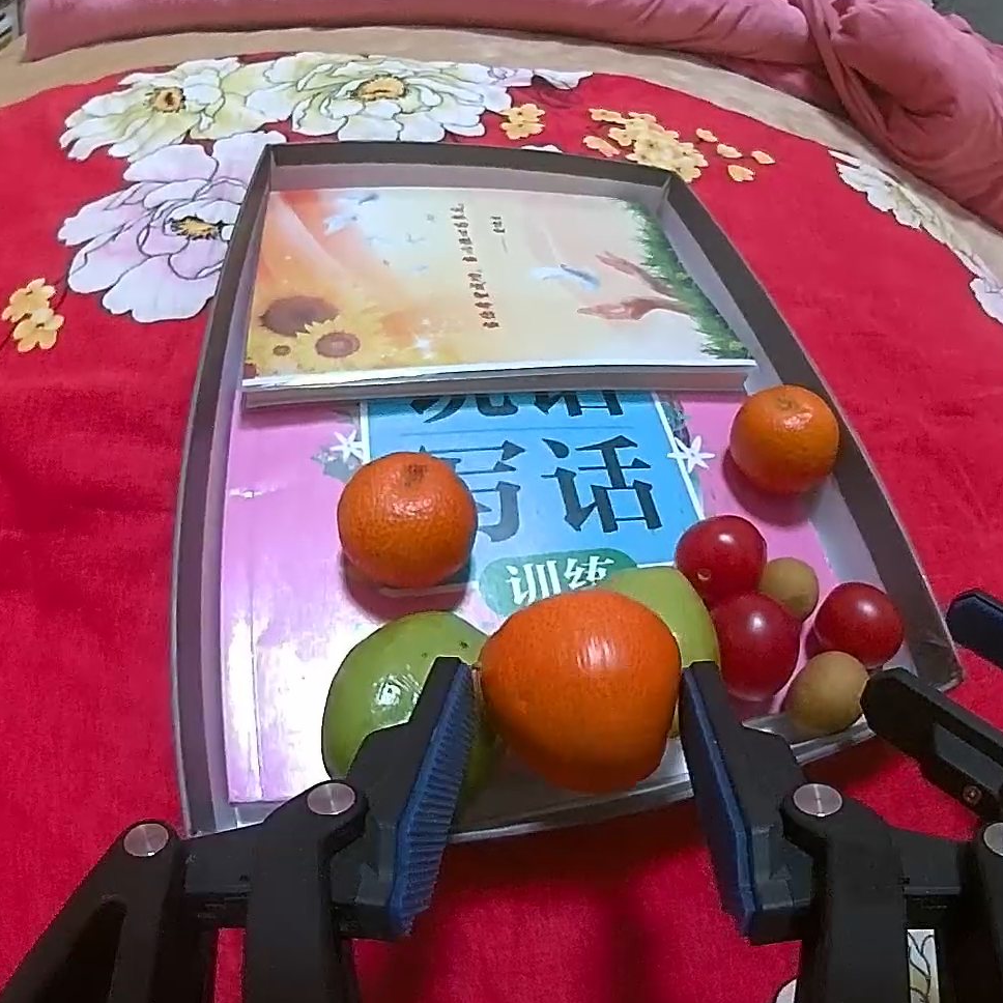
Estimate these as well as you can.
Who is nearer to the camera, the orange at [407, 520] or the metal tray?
The orange
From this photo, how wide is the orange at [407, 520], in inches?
Around 1.5 inches
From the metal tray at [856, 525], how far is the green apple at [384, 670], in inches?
Around 7.0 inches
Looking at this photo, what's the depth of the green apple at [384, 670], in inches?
Around 5.1 inches
